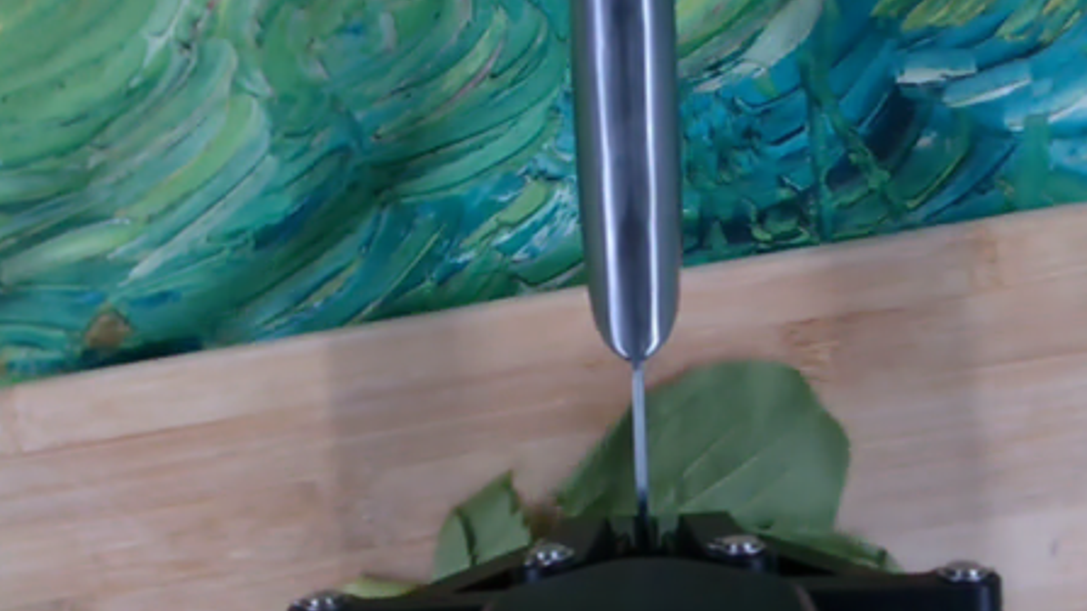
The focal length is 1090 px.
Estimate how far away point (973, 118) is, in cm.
29.7
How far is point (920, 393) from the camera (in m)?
0.28
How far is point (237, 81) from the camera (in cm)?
29.5
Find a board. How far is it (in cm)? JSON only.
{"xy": [149, 495], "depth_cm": 28.1}
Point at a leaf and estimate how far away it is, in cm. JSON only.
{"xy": [485, 531], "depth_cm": 27.7}
